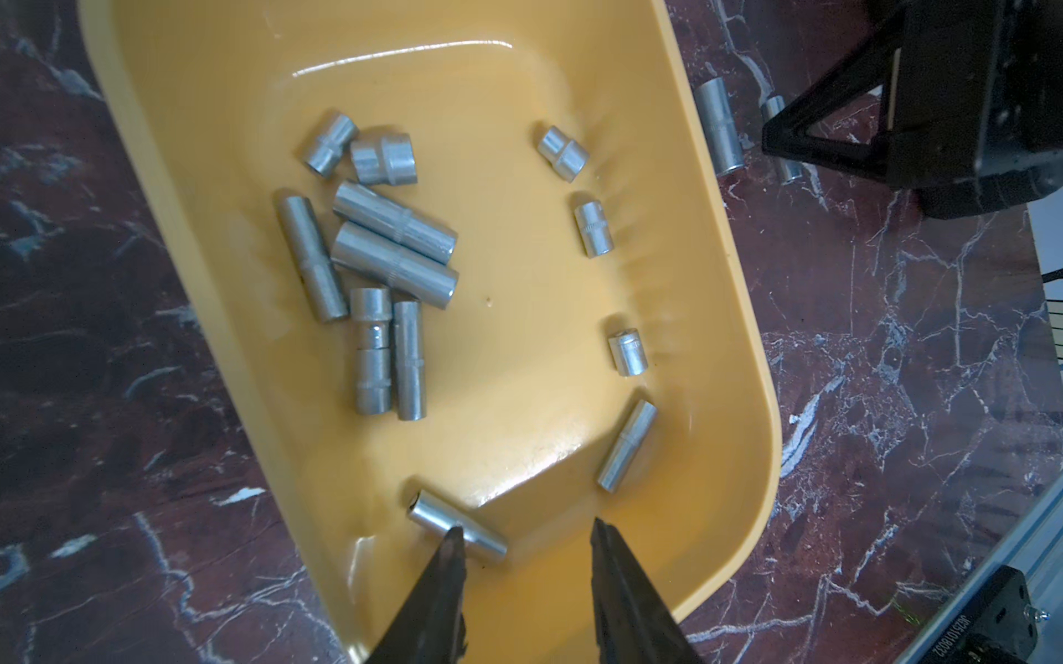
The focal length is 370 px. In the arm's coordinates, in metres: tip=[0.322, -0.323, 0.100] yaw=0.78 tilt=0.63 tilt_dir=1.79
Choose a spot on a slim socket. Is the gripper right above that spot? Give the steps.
Slim socket: pixel (360, 203)
Where the gripper would land: (468, 457)
Error right in the image ~ -0.046 m
Error up in the image ~ 0.099 m
Image right, in the arm's axes = (cos(yaw), sin(yaw)) = (cos(0.78), sin(0.78)) = (0.711, 0.703)
Image up, in the arm's axes = (-sin(yaw), cos(yaw)) = (-0.703, 0.711)
Move = error right * image right + error up * image up = -0.046 * (0.711, 0.703) + 0.099 * (-0.703, 0.711) = (-0.102, 0.038) m
Goal = tip + move = (0.322, -0.323) + (-0.102, 0.038) = (0.220, -0.285) m
Distance to move = sqrt((-0.102)**2 + 0.038**2) = 0.109 m
Lined up (within 0.02 m)? 0.109 >= 0.02, so no
